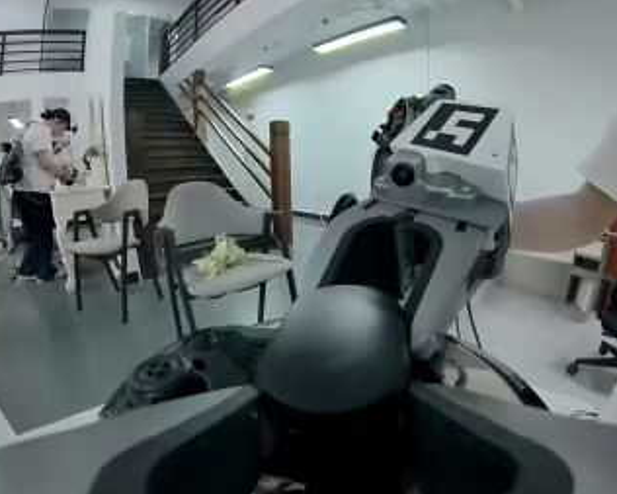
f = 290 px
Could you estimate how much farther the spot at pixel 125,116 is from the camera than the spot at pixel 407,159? Around 1.67 meters.
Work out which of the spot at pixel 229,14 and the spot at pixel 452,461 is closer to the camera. The spot at pixel 452,461.
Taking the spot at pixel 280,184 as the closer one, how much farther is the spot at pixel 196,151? Around 0.88 meters.
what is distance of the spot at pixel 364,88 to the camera Around 3.34 meters.
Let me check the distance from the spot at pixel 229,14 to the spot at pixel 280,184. Around 2.27 meters.
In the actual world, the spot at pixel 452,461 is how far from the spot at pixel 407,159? Around 0.18 meters.
